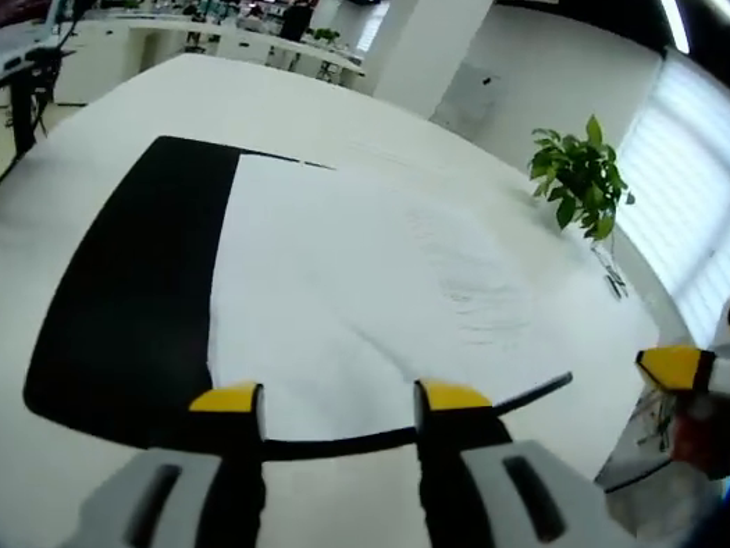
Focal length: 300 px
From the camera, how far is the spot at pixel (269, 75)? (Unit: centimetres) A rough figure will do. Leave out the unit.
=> 65
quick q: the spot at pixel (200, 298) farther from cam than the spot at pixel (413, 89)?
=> nope
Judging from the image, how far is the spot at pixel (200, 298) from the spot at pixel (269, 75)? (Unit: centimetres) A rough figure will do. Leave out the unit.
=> 76
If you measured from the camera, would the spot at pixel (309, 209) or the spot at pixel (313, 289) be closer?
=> spot at pixel (313, 289)
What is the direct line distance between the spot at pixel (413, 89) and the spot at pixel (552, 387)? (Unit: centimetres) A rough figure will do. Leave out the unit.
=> 291
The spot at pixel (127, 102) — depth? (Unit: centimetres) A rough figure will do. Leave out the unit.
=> 28
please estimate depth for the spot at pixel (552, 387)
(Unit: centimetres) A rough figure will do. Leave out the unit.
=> 25
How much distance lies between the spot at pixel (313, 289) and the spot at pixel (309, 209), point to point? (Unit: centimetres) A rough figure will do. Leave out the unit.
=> 10
